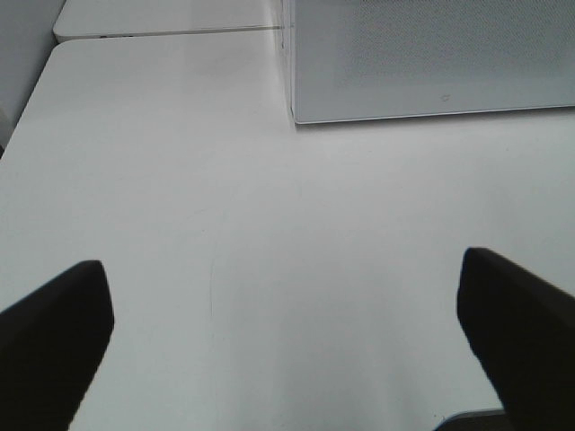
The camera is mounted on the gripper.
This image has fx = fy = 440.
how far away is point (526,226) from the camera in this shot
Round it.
45 cm

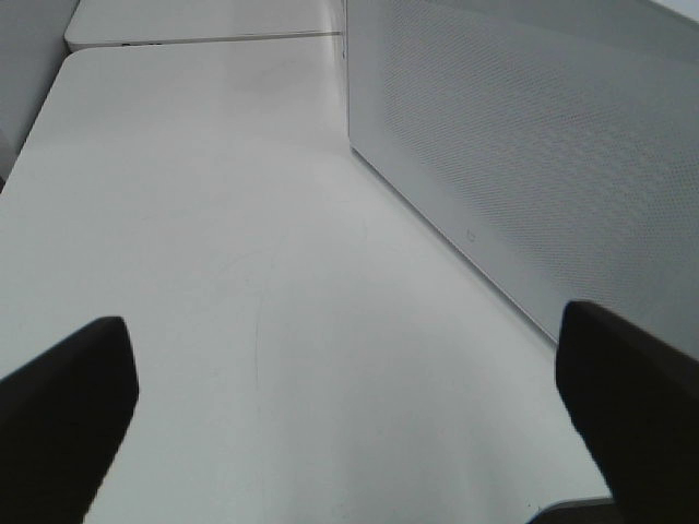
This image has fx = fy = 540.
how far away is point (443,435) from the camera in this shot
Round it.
37 cm

